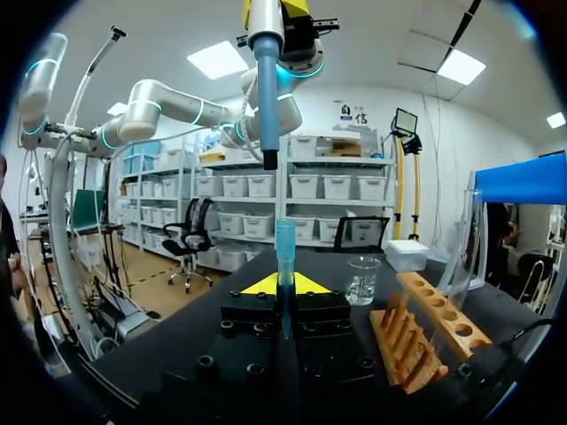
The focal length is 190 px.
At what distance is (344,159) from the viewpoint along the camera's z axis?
1.719 metres

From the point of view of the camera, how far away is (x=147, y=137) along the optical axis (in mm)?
422

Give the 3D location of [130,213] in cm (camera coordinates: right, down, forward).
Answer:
(-308.7, 13.6, 273.3)

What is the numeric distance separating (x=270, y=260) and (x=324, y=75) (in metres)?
2.470

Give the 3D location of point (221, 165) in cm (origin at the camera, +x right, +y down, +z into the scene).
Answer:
(-79.0, -50.1, 210.5)

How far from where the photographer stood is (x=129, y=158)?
2607 millimetres

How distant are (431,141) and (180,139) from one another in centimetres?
405.4

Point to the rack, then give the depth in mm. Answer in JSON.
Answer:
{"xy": [416, 332], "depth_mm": 114}

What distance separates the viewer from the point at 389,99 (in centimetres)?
203.3

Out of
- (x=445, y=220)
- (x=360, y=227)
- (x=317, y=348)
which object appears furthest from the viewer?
(x=445, y=220)

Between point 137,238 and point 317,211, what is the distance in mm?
3280

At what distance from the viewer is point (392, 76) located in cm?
173.6

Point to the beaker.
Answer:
(362,279)

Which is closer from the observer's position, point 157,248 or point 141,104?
point 141,104

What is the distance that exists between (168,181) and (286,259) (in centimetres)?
278.7

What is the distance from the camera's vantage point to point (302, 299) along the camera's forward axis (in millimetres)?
84

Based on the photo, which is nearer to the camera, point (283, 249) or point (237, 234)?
point (283, 249)

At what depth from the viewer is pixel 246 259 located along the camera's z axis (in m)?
2.073

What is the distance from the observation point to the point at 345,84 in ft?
7.125
